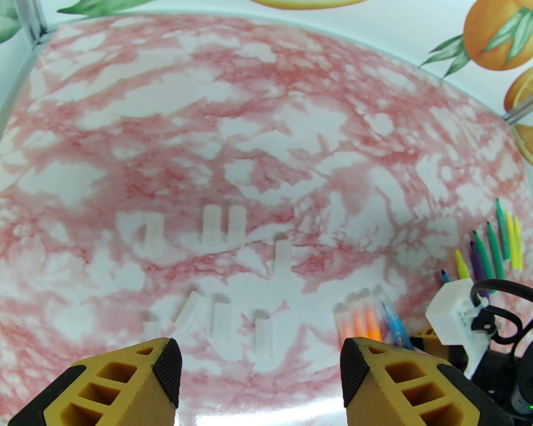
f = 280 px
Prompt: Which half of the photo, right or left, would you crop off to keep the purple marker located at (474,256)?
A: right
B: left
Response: B: left

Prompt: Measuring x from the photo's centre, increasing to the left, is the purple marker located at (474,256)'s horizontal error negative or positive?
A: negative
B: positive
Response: A: negative

